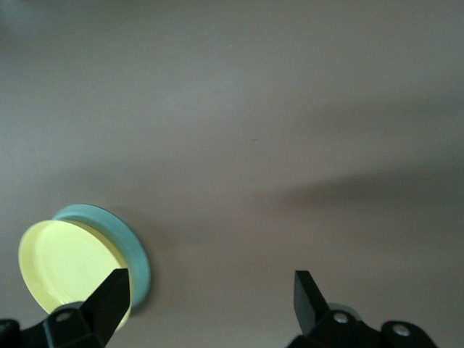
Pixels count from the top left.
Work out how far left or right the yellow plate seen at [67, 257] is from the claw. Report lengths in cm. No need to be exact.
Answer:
23 cm left, roughly.
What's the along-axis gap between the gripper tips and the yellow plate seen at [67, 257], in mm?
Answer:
Approximately 241 mm.
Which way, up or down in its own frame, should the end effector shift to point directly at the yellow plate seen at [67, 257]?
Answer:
Shift down.
